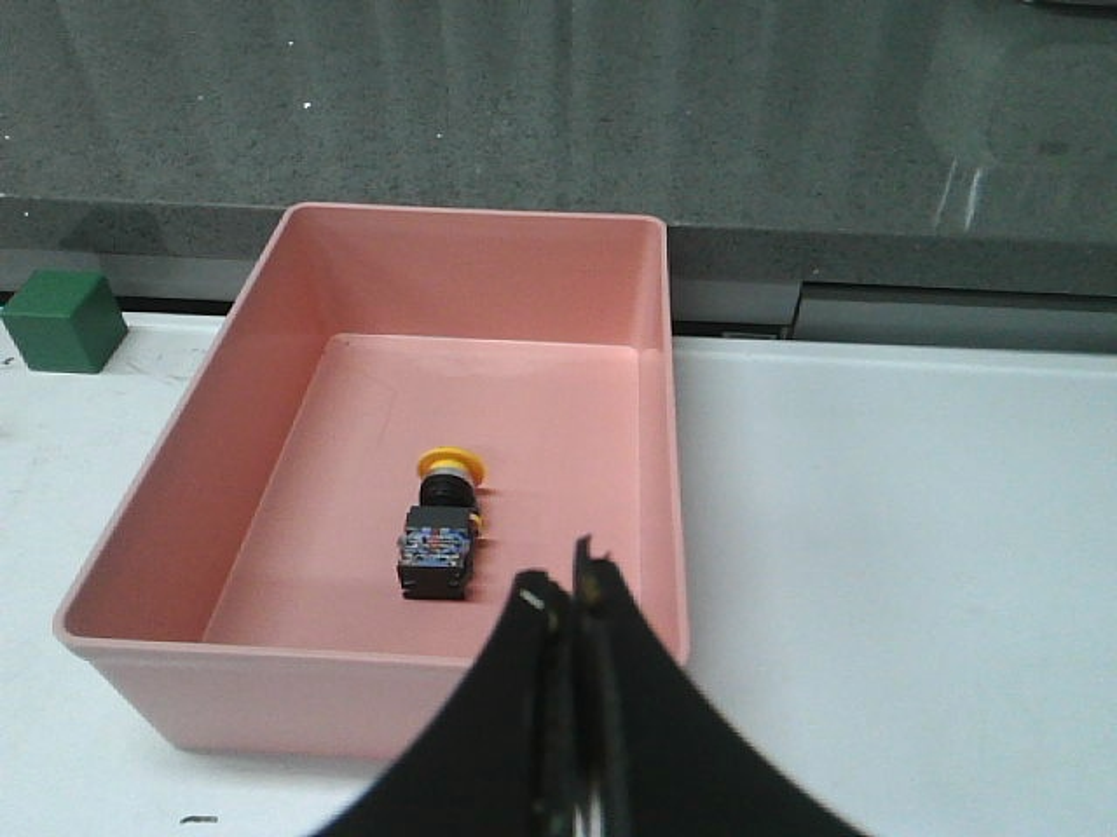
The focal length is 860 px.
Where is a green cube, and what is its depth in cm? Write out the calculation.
Position in the image: (63, 321)
Endpoints: (63, 271), (63, 370)
Apparent span = 370 - 271 = 99 px
Real span ≈ 6.6 cm
Depth = focal length * real span / apparent span = 860 * 6.6 / 99 = 57.3 cm
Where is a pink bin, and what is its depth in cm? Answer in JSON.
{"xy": [393, 332], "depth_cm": 60.1}
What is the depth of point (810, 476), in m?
0.515
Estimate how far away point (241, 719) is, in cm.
35.9
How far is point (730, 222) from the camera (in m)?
0.552
